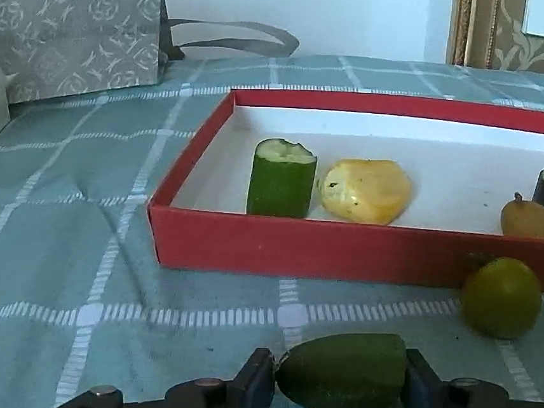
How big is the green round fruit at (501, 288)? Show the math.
Physical size: about 3.4 cm
Edge pixels: (501, 258), (501, 339)
Size in the image = 339 - 258 = 81 px
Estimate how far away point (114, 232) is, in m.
0.242
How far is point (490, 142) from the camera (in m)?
0.371
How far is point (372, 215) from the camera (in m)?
0.248
